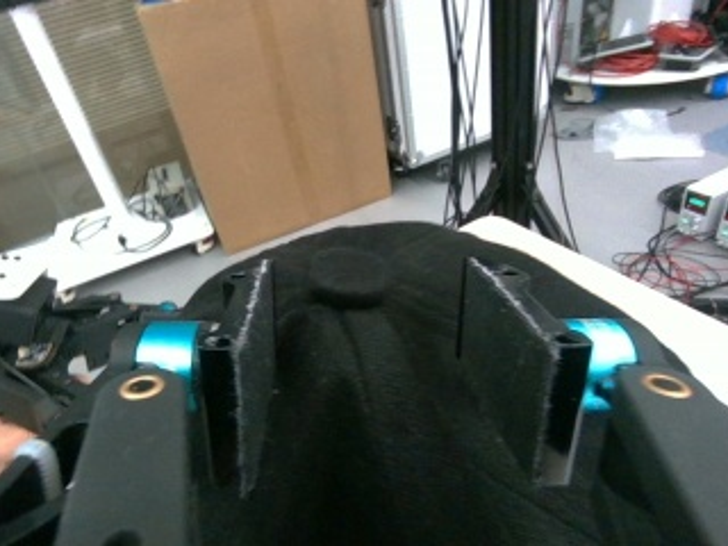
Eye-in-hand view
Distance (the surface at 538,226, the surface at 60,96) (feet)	5.7
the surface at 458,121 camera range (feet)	3.8
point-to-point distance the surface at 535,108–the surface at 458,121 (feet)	0.8
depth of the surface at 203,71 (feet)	5.0
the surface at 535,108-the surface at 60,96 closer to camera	surface at 535,108
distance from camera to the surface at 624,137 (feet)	7.3
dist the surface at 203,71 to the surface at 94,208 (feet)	4.1
